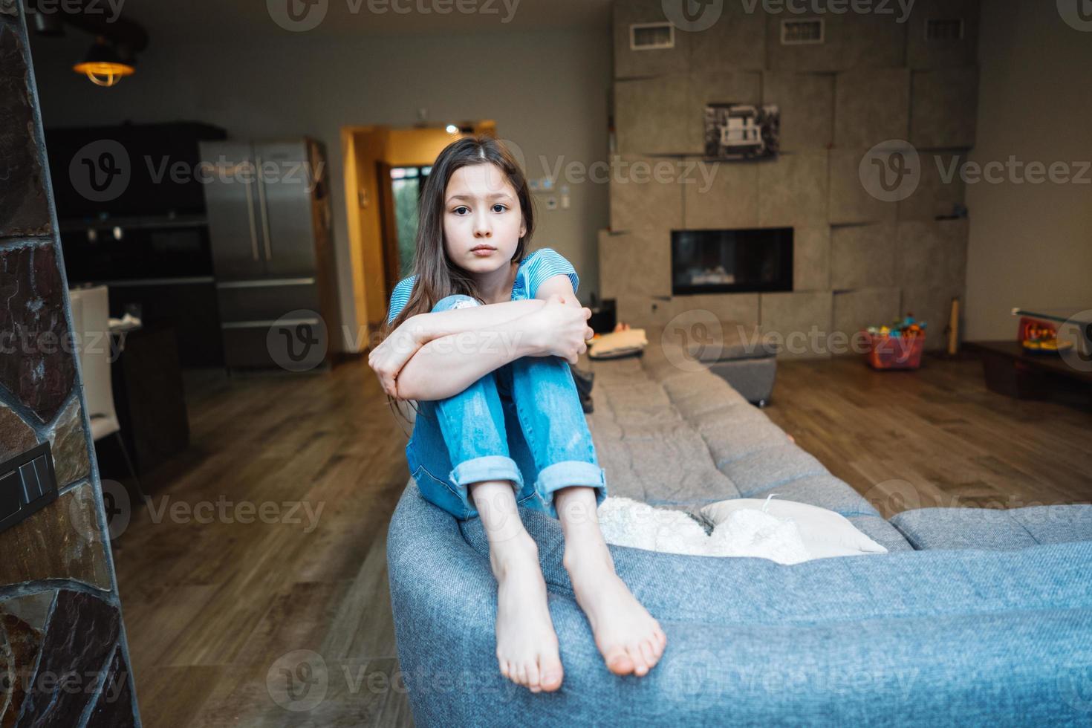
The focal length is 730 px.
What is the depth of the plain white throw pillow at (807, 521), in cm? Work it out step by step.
Opposite edges: (724, 500), (878, 553)
True span ≈ 32.4 cm
Span in pixels = sqrt((878 - 724)^2 + (553 - 500)^2) = 163 px
Distance from the camera = focal length * true span / span in pixels = 730 * 32.4 / 163 = 145.1 cm
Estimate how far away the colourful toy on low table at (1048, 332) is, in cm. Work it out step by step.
Opposite edges: (1017, 340), (1073, 344)
True span ≈ 29.8 cm
Span in pixels = sqrt((1073 - 1017)^2 + (344 - 340)^2) = 56 px
Distance from the camera = focal length * true span / span in pixels = 730 * 29.8 / 56 = 388.5 cm
